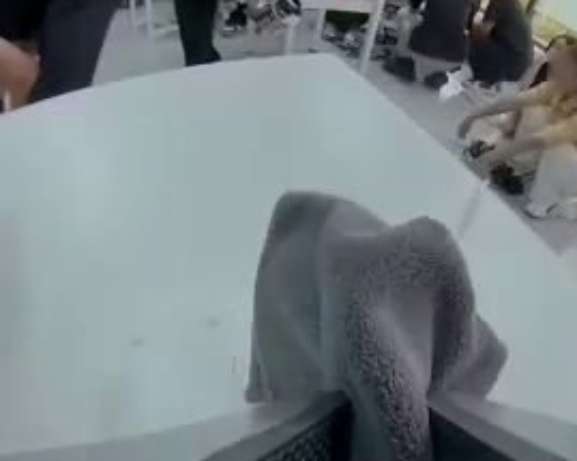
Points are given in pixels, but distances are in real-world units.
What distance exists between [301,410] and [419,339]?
0.135 feet

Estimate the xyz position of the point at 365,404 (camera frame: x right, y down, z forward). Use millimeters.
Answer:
(19, 49, 82)

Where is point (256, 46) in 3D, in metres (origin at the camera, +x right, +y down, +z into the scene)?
(-0.279, -1.289, 2.182)

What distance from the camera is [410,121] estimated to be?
0.384m

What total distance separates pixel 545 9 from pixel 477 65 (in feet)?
4.987

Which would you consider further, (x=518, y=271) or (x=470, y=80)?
(x=470, y=80)

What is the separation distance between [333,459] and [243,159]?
272mm

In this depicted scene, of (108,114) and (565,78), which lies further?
(565,78)

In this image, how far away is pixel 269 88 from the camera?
1.328ft

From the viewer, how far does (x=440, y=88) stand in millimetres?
2193

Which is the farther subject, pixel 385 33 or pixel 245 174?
pixel 385 33

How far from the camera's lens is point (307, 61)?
18.57 inches

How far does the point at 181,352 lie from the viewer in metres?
0.200

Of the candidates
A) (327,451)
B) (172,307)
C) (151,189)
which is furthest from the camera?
(151,189)

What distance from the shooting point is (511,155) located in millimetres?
1199

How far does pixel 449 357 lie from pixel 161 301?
19.1 cm

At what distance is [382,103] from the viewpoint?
40.6 centimetres

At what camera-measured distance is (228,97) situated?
385 millimetres

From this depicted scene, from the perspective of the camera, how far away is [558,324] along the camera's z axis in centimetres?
21.0

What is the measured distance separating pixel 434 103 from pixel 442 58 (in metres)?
0.323

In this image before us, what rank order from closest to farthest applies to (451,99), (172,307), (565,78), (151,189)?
(172,307)
(151,189)
(565,78)
(451,99)

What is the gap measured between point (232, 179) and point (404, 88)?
88.69 inches

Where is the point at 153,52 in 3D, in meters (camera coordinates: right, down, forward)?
(-0.974, -1.190, 2.114)
